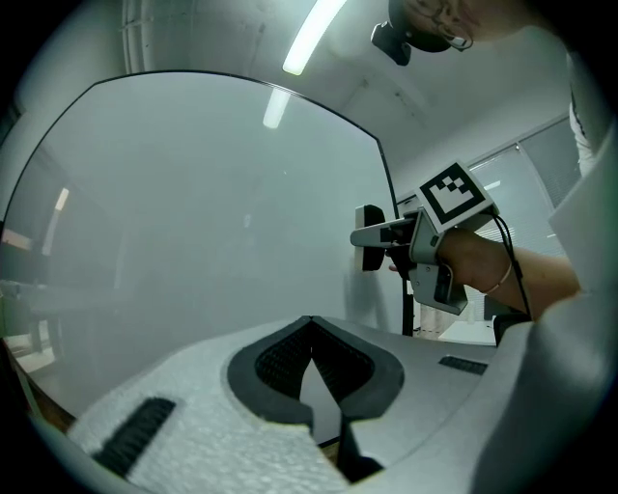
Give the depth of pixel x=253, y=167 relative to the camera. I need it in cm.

21.6 centimeters

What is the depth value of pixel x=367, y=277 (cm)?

27.2 centimeters

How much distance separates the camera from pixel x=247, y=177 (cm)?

20.8 centimeters

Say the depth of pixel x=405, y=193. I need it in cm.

184.6 centimeters

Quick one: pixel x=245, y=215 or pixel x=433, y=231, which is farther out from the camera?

Pixel x=245, y=215

